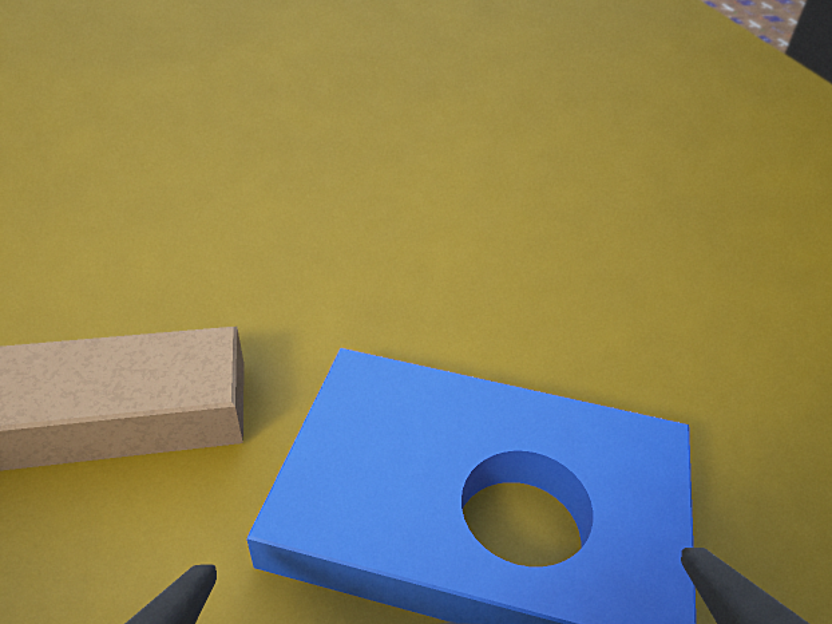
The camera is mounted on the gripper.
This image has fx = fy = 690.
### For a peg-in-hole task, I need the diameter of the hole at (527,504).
about 3 cm

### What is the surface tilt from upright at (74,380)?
about 90°

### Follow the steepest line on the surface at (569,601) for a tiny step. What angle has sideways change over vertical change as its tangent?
about 90°

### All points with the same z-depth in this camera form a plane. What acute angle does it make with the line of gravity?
about 42°

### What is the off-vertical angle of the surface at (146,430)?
about 0°

